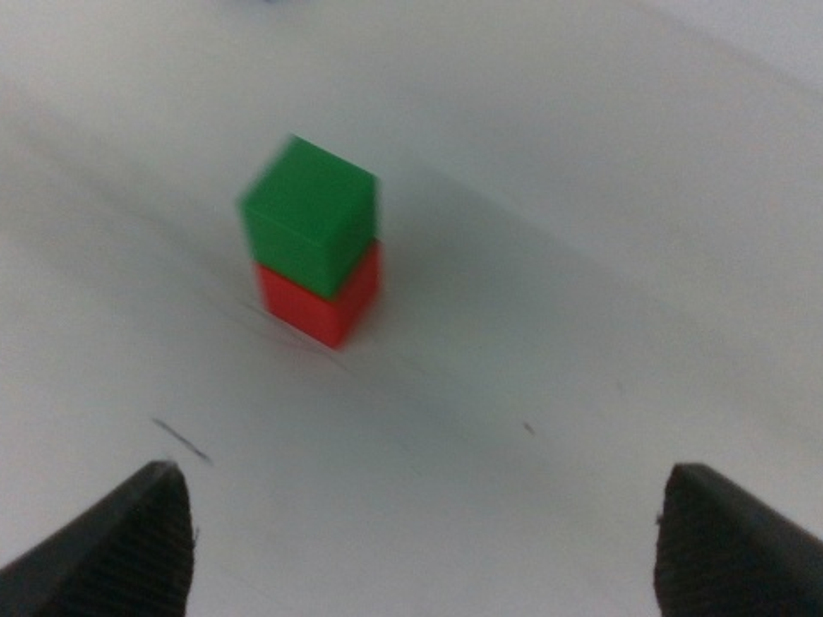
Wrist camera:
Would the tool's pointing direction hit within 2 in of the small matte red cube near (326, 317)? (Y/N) N.
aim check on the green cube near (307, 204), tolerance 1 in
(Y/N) N.
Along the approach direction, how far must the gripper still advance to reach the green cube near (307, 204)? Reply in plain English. Close to 10.7 in.
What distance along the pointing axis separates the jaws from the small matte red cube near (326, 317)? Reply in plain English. Something like 11.8 in.
